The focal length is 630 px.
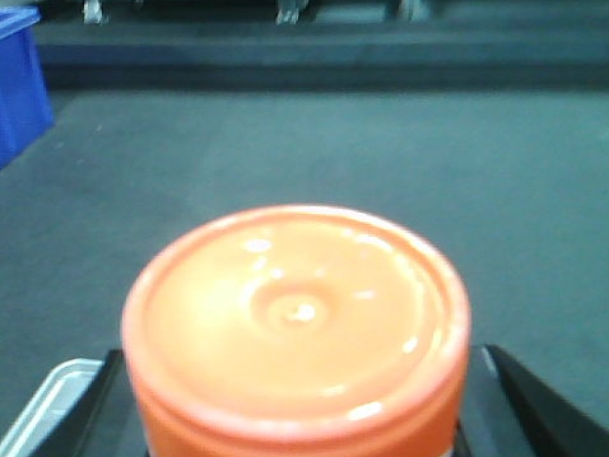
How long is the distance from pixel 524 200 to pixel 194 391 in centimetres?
66.9

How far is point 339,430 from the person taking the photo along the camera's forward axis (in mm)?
71

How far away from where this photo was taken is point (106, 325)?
553 mm

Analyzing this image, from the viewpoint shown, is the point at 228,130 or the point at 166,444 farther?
the point at 228,130

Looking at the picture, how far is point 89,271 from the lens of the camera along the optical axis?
622mm

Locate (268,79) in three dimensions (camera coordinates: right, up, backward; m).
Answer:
(-0.059, 0.244, -1.027)

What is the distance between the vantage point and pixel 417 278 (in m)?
0.09

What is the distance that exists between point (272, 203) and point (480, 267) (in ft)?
0.76

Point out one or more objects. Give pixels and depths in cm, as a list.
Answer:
- conveyor belt [549,203]: 68.4 cm
- orange capacitor [296,316]: 8.5 cm
- silver tray [22,438]: 45.0 cm

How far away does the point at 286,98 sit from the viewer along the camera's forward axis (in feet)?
3.28

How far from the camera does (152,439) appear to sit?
80 mm

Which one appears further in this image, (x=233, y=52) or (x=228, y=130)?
(x=233, y=52)

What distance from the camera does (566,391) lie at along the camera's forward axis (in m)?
0.46

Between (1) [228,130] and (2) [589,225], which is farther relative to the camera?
(1) [228,130]

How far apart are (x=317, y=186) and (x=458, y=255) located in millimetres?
203

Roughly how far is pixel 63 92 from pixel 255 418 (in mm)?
1122

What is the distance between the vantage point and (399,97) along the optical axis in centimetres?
97.6

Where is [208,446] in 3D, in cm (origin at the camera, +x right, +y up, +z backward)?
(-1.1, -2.5, -7.2)
